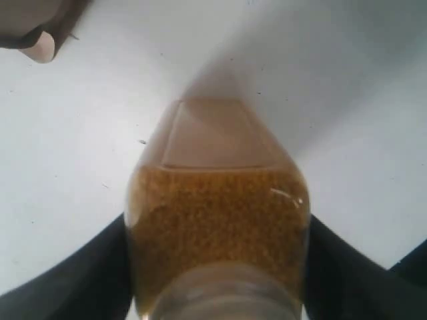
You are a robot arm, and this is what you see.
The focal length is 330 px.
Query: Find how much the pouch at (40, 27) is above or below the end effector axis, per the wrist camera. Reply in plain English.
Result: I'd say 0.069 m up.
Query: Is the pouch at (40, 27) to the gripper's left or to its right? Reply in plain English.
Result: Pretty sure it's left.
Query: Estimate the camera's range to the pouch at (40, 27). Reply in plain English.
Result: That's 0.165 m.
